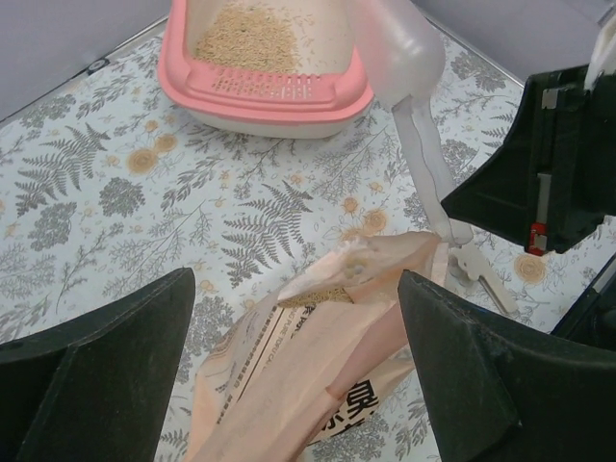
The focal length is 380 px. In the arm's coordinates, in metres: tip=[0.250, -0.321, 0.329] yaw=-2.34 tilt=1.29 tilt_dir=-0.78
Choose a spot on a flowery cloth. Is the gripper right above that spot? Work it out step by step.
Flowery cloth: at (122, 192)
Spot straight below the gripper: (289, 333)
Gap right in the picture ≈ -0.222 m
Gap up in the picture ≈ 0.206 m
Picture right, in the arm's axes = (cos(yaw), sin(yaw)) = (cos(-2.34), sin(-2.34)) = (-0.696, -0.718)
Picture up, in the arm's axes = (-sin(yaw), cos(yaw)) = (0.718, -0.696)
Move = gap right · picture right + gap up · picture up = -0.222 · (-0.696, -0.718) + 0.206 · (0.718, -0.696) = (0.302, 0.016) m
New position = tip + move = (0.250, -0.321) + (0.302, 0.016) = (0.552, -0.305) m
Distance to move = √(0.302² + 0.016²) = 0.302 m
Lined up (within 0.02 m)? 0.302 ≥ 0.02, so no
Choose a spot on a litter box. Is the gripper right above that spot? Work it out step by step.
Litter box: at (309, 103)
Spot straight below the gripper: (289, 333)
Gap right in the picture ≈ 0.020 m
Gap up in the picture ≈ 0.277 m
Picture right, in the arm's axes = (cos(yaw), sin(yaw)) = (cos(-2.34), sin(-2.34)) = (-0.696, -0.718)
Picture up, in the arm's axes = (-sin(yaw), cos(yaw)) = (0.718, -0.696)
Move = gap right · picture right + gap up · picture up = 0.020 · (-0.696, -0.718) + 0.277 · (0.718, -0.696) = (0.185, -0.207) m
New position = tip + move = (0.250, -0.321) + (0.185, -0.207) = (0.435, -0.528) m
Distance to move = √(0.185² + (-0.207)²) = 0.278 m
Lined up (within 0.02 m)? 0.278 ≥ 0.02, so no
